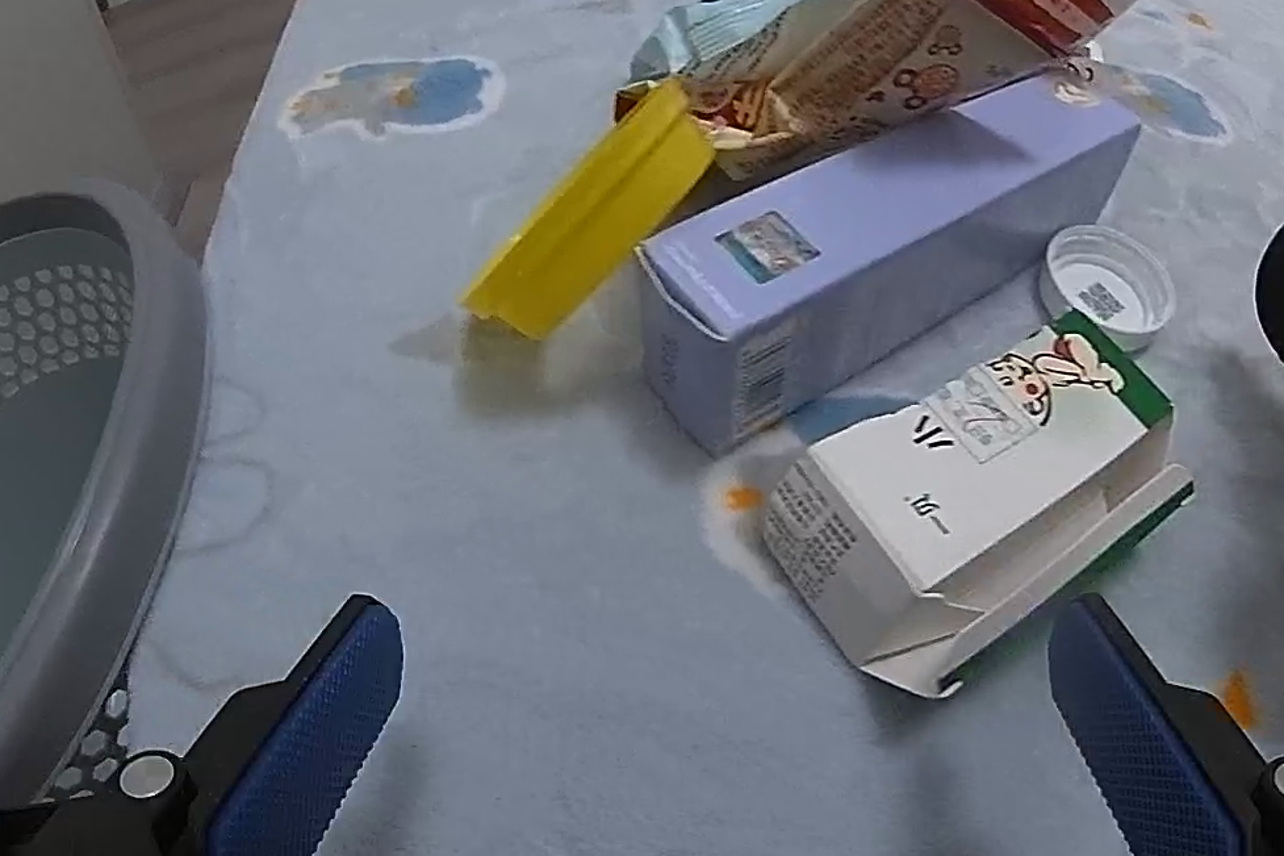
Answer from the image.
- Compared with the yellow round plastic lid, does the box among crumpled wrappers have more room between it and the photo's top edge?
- No.
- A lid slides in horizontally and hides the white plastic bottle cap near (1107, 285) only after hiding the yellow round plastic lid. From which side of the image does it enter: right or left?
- Left.
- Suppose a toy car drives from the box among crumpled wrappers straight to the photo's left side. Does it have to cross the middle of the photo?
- Yes.
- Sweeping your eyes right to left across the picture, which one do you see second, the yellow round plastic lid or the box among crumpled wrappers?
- The yellow round plastic lid.
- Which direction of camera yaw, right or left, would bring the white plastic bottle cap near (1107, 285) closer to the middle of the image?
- Right.
